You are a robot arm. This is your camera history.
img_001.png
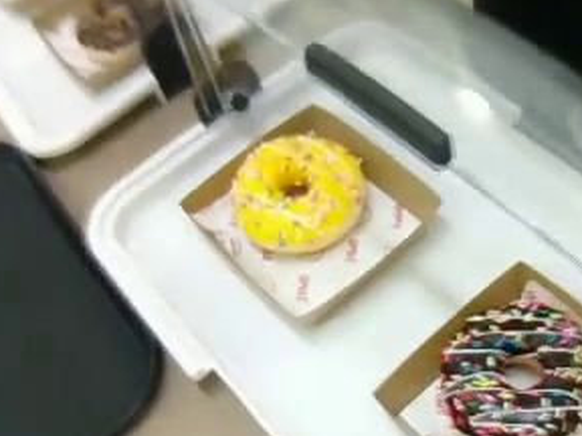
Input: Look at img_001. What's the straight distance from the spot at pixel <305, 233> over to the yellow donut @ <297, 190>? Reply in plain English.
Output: Around 5.0 centimetres.
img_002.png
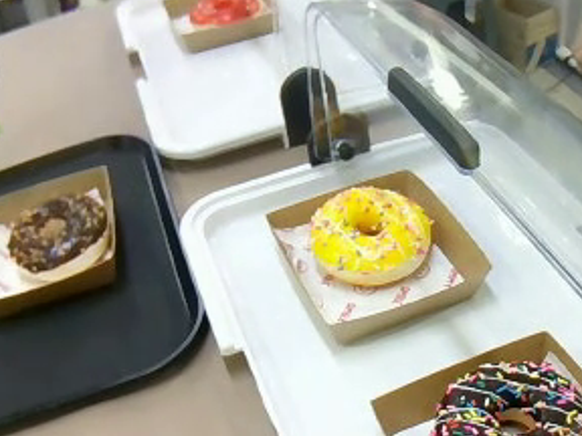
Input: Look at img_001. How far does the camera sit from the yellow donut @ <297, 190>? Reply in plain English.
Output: About 52.6 centimetres from the camera.
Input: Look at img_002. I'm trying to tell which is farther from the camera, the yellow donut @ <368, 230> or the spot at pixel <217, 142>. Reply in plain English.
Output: That's the spot at pixel <217, 142>.
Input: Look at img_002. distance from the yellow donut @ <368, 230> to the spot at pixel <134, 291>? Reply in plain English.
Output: Somewhere around 19.8 centimetres.
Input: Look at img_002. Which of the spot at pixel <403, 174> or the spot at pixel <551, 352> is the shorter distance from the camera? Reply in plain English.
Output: The spot at pixel <551, 352> is nearer the lens.
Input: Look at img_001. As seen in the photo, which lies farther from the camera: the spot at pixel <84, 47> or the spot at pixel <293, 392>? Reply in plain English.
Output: The spot at pixel <84, 47> sits farther back.
